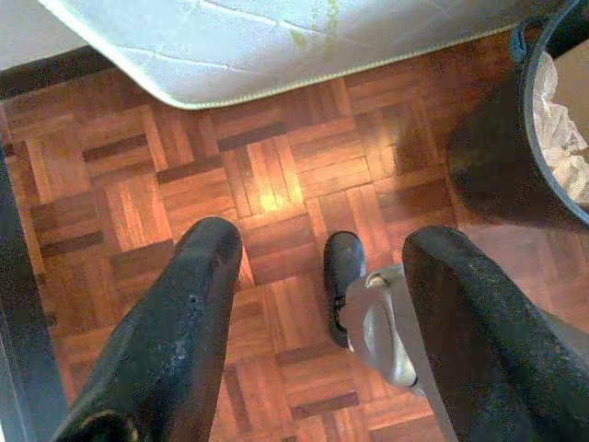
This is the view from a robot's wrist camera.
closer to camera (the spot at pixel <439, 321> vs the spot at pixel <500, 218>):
The spot at pixel <439, 321>
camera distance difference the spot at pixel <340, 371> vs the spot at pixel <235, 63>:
0.174 m
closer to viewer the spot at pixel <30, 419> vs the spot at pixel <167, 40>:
The spot at pixel <167, 40>
